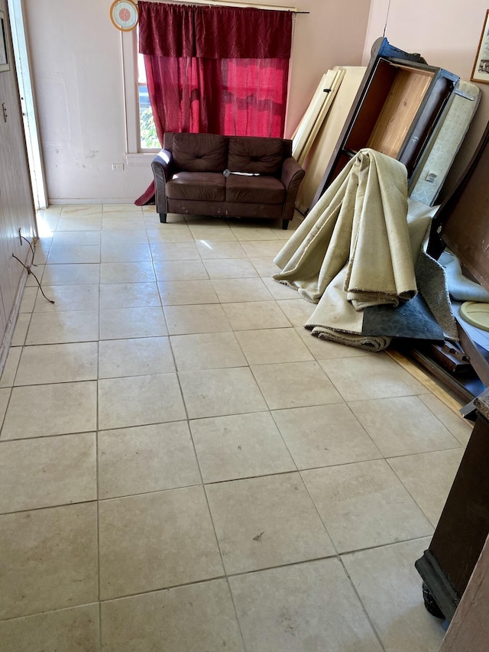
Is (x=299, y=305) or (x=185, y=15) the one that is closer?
(x=299, y=305)

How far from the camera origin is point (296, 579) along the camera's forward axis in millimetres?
1698

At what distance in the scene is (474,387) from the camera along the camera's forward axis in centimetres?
269

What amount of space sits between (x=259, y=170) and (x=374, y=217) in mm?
2409

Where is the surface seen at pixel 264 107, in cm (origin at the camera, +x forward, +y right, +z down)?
(565, 23, -248)

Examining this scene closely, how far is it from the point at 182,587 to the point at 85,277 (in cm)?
274

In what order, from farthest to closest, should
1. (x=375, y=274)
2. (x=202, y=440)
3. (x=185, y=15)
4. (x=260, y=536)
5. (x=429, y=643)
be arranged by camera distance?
(x=185, y=15), (x=375, y=274), (x=202, y=440), (x=260, y=536), (x=429, y=643)

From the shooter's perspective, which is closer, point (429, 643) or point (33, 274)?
point (429, 643)

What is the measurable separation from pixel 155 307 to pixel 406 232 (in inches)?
68.9

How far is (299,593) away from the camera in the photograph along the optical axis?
1654mm

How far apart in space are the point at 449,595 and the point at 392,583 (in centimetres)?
27

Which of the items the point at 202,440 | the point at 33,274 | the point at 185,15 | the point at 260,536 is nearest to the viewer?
the point at 260,536

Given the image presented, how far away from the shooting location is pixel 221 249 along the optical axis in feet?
15.0

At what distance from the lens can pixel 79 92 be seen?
5.27 meters

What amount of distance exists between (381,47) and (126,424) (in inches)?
131

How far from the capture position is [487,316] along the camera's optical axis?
3.00 meters

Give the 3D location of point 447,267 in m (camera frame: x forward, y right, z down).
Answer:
(3.38, 1.38, -0.40)

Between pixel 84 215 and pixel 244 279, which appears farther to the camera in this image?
pixel 84 215

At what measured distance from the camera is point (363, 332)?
3072mm

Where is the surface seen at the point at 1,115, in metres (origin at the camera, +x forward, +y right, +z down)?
(3.37, -1.65, -1.43)

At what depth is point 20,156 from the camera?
3.97 meters

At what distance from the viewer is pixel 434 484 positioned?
212cm

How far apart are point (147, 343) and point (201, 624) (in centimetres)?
176
